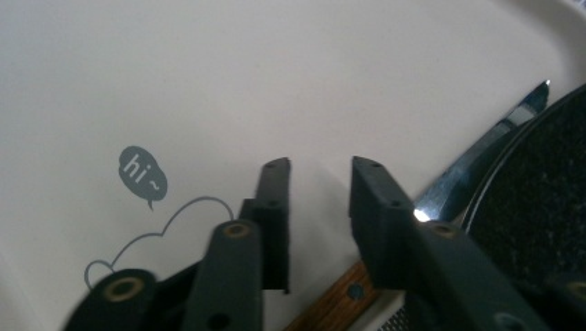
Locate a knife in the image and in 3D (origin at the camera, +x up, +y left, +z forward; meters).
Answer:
(483, 156), at (0.004, -0.078, 0.123)

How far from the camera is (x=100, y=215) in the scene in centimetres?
14.1

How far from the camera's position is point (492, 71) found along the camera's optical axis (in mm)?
132

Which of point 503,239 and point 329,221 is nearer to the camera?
point 503,239

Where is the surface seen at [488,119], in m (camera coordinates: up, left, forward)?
(0.020, -0.084, 0.128)

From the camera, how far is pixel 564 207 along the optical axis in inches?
4.01

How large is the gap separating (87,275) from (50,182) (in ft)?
0.167

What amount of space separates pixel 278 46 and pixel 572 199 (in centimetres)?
13.3

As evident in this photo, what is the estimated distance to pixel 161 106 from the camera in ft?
0.487

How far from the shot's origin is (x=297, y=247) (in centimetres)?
12.7

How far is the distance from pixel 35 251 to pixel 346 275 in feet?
0.476

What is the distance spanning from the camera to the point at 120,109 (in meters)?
0.151

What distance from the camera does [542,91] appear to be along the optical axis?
12.7cm

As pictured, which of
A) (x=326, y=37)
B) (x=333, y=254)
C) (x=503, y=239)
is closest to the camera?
(x=503, y=239)

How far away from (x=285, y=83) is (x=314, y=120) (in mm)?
24

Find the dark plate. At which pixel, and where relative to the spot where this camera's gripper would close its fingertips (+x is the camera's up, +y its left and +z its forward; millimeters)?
(539,186), offset (-1, -76, -11)

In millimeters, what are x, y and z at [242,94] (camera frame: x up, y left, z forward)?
(34, 24, 145)

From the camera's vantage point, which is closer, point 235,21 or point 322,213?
point 322,213

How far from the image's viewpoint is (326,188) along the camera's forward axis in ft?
0.430
